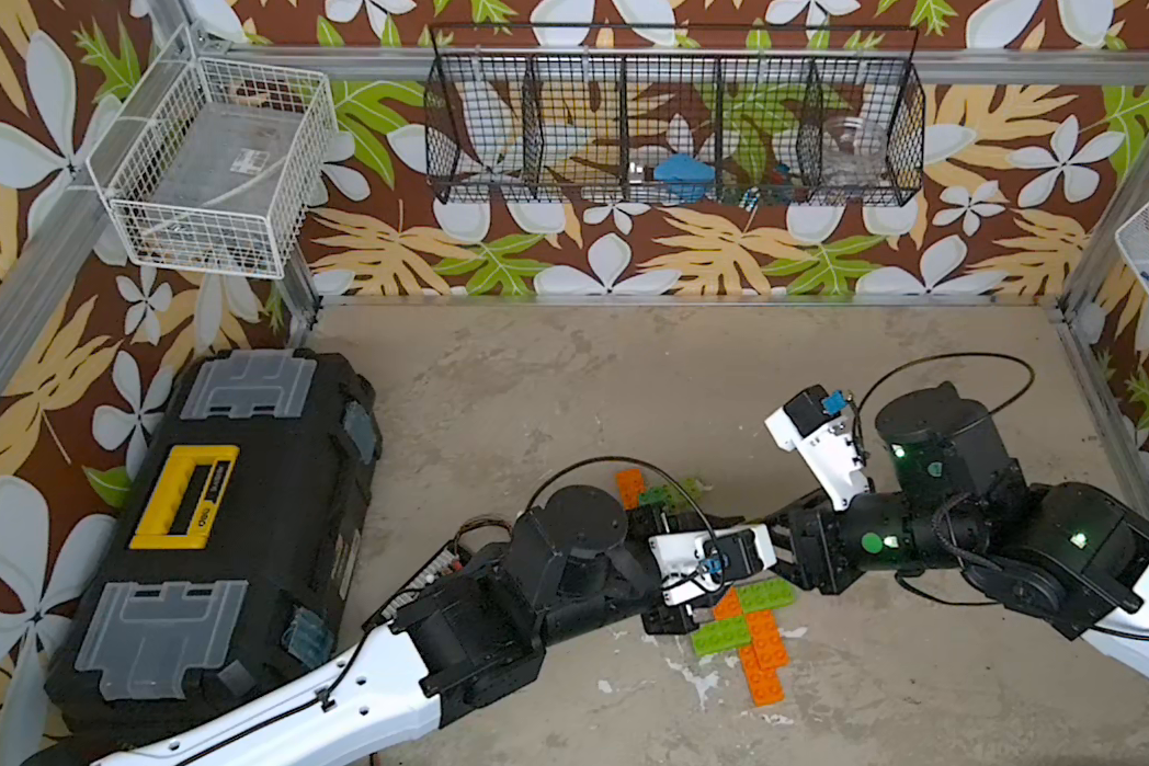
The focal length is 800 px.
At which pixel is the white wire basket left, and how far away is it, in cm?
(209, 167), 86.7 cm
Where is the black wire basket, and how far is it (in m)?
(788, 115), 0.988 m
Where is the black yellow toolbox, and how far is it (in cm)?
(224, 584), 75.1 cm
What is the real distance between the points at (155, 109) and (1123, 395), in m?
1.278
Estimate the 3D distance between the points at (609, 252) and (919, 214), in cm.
45.4
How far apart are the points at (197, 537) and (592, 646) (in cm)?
41.8
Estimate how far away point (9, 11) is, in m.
0.694
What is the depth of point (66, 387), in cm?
76.0
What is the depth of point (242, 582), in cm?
74.9
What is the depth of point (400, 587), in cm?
92.4
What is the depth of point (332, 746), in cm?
46.5
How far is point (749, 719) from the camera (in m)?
0.849
